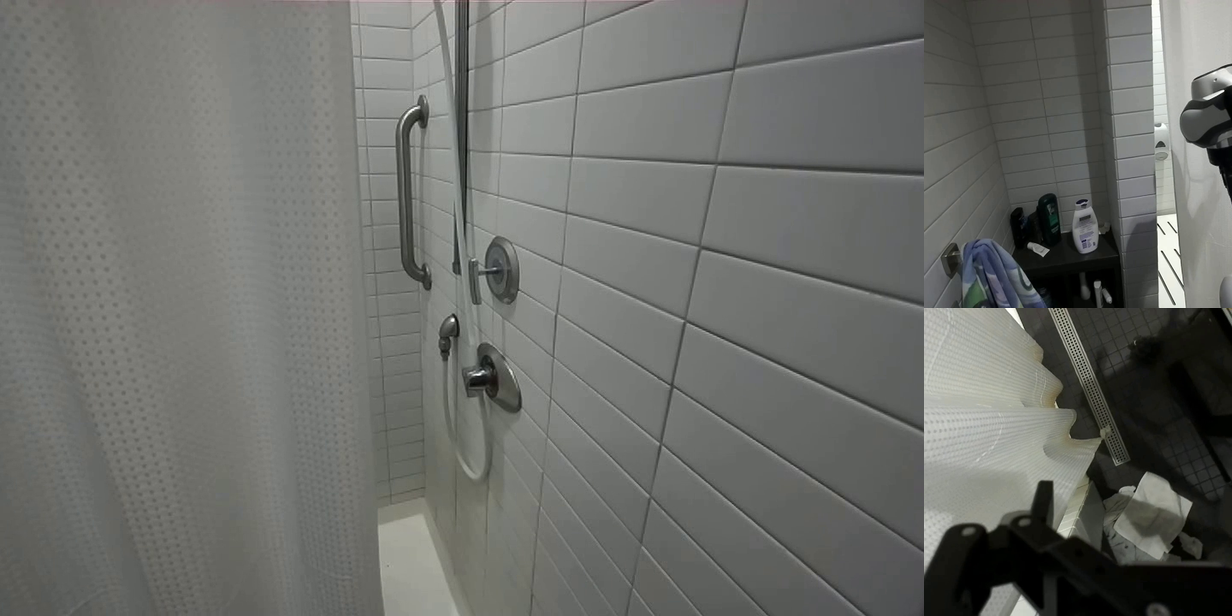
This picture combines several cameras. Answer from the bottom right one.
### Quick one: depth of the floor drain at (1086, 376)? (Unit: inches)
56.7 inches

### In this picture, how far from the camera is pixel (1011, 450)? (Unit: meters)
0.624 meters

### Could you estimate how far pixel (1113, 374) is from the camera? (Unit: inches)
56.0 inches

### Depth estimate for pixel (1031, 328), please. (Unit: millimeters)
1450 millimeters

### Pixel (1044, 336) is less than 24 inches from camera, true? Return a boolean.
false

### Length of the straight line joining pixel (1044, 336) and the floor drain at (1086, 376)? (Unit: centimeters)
27.0 centimeters

